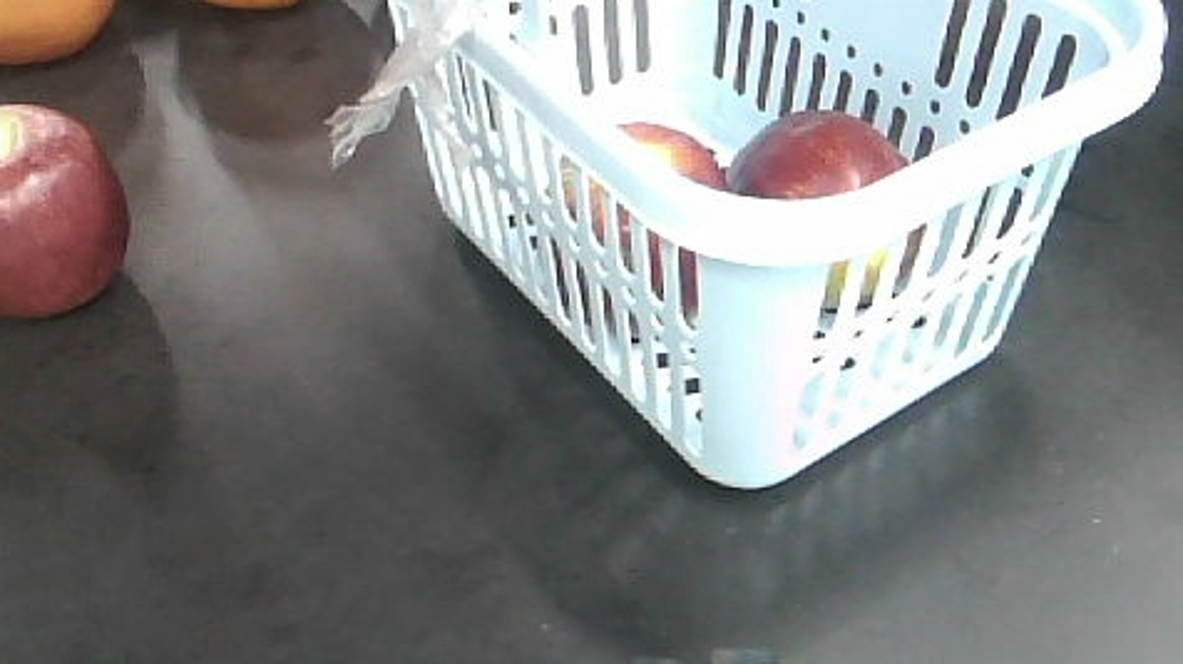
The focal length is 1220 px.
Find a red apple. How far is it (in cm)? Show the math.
Position in the image: (26, 192)
Edge pixels: (29, 105), (29, 317)
Apparent size = 317 - 105 = 212 px
Physical size: about 8.2 cm
Depth = focal length * physical size / apparent size = 1220 * 8.2 / 212 = 47.2 cm
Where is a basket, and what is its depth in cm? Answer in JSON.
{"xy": [766, 329], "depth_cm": 36.9}
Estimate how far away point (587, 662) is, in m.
0.403
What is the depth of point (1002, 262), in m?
0.431
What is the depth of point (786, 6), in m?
0.525
